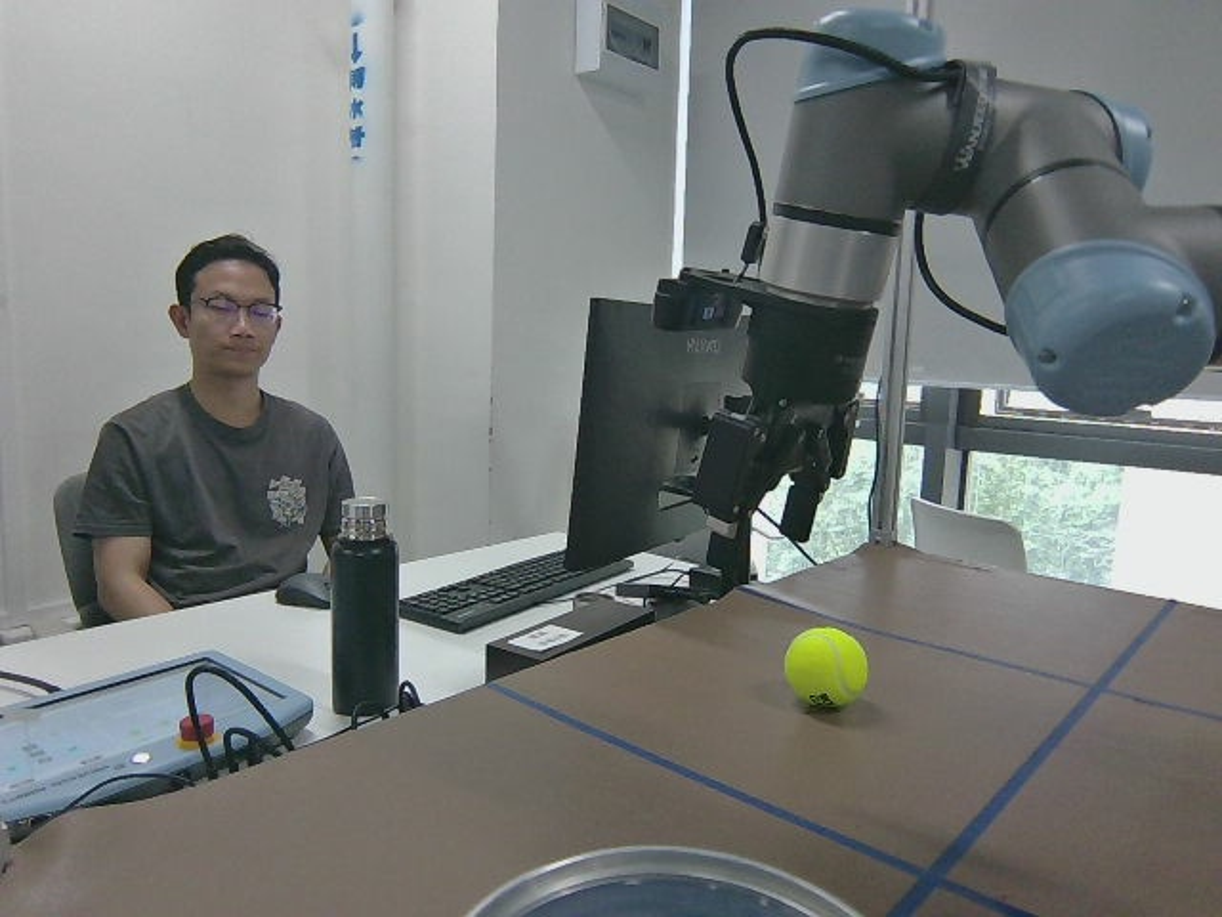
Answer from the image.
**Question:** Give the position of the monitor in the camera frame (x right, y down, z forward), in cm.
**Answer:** 5.6, -10.0, 111.3

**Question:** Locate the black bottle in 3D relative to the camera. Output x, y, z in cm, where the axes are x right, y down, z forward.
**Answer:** -25.5, 9.6, 91.6

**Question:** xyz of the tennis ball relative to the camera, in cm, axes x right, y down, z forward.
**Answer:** 17.9, 16.5, 73.8

